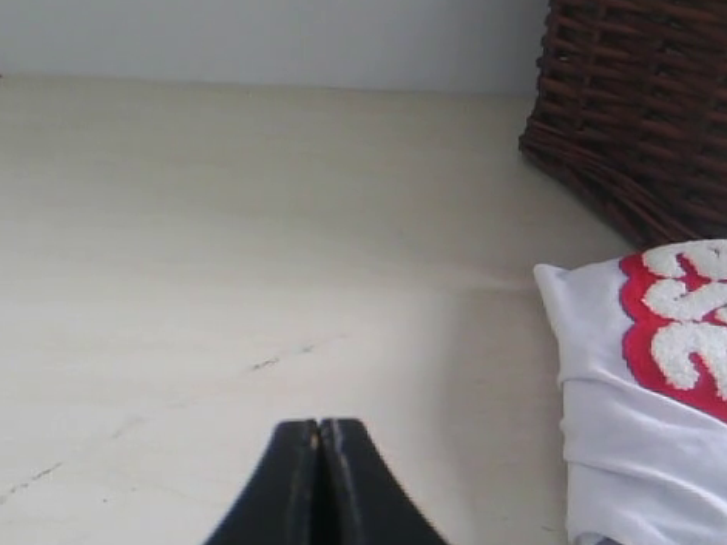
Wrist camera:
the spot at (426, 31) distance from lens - 65 centimetres
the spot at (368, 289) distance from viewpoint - 44 centimetres
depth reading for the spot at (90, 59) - 64 centimetres
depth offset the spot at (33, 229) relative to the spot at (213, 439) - 12 centimetres
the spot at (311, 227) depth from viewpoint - 49 centimetres
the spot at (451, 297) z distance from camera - 44 centimetres
